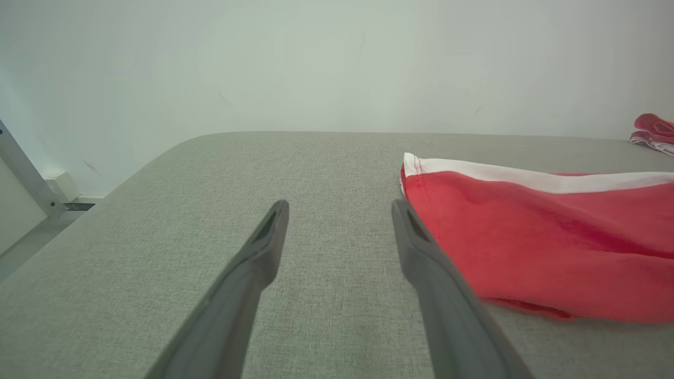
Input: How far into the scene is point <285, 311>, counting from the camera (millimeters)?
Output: 182 mm
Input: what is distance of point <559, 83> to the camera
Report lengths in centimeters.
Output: 55.9 cm
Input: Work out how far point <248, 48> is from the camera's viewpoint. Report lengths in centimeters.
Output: 55.4 cm
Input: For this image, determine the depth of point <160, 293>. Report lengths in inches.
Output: 7.6 in
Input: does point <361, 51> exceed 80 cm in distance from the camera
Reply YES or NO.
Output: NO
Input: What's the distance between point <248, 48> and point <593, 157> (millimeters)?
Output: 654 mm
